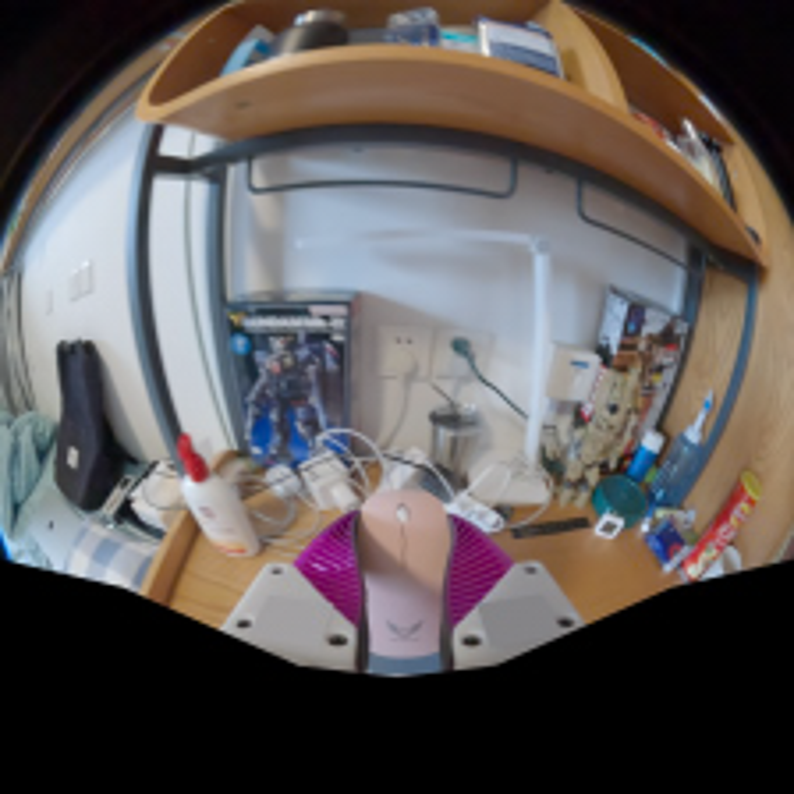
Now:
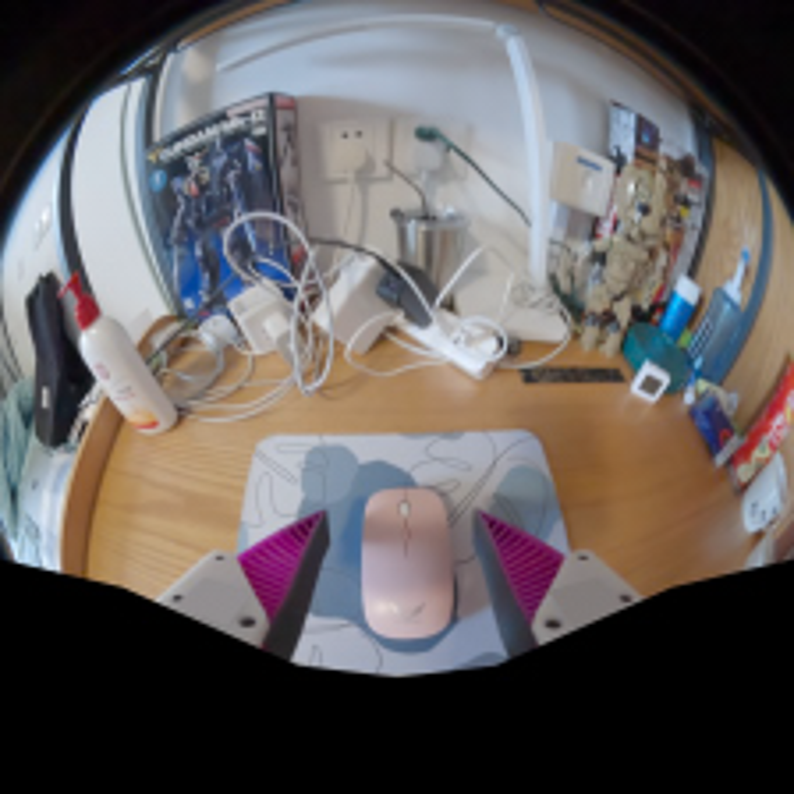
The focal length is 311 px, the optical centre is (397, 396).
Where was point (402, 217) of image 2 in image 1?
[436, 420]
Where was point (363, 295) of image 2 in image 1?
[410, 486]
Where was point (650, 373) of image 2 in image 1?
[609, 520]
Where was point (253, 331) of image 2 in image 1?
[323, 495]
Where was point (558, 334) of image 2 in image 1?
[541, 498]
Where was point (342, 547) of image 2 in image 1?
hidden
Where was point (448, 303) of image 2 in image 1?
[463, 477]
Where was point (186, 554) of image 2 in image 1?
hidden
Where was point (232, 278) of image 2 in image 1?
[301, 444]
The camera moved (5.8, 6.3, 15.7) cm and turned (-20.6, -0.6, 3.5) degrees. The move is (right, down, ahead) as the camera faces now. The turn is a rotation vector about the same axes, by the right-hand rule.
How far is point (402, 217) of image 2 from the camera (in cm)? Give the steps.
In image 1: (436, 420)
Lens distortion: too large to triangulate
Estimated depth: about 29.8 cm
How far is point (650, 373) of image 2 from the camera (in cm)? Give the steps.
In image 1: (609, 520)
Lens distortion: too large to triangulate
Estimated depth: about 28.2 cm
